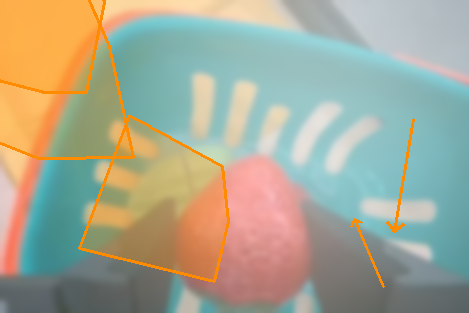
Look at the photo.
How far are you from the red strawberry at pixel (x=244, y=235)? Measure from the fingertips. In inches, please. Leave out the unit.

0.9

